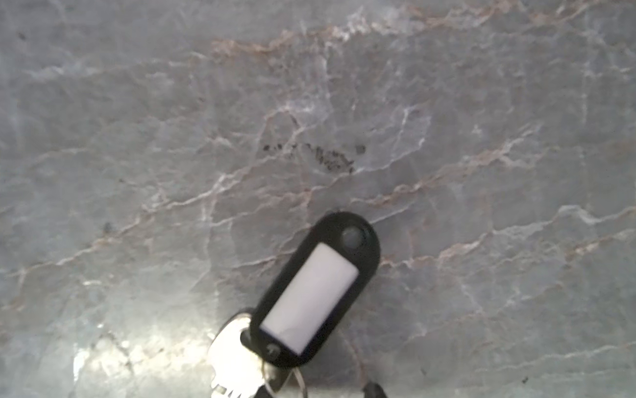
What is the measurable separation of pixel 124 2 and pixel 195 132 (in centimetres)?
3.3

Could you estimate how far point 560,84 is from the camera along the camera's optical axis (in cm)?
9.1

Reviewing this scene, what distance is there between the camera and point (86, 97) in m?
0.087

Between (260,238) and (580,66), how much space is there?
0.097m

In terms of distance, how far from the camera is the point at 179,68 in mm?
87

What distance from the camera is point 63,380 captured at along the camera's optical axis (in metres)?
0.098

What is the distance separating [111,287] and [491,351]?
0.117 meters

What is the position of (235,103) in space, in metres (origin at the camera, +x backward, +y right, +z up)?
(-0.089, -0.022, 0.023)

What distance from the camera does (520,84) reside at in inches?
3.57

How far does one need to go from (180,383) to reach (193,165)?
0.208 ft

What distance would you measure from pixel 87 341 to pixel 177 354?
0.088 feet

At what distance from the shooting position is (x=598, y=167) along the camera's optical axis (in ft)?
0.311

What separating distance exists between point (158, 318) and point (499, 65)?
0.117m

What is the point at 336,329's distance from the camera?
0.099 metres

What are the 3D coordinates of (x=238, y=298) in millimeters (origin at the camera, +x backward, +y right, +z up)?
(-96, -24, -28)

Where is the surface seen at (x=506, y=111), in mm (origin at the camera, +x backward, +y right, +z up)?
(-92, 51, 22)

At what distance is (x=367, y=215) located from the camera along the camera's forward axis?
9.4 cm

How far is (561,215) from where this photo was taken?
0.097 metres
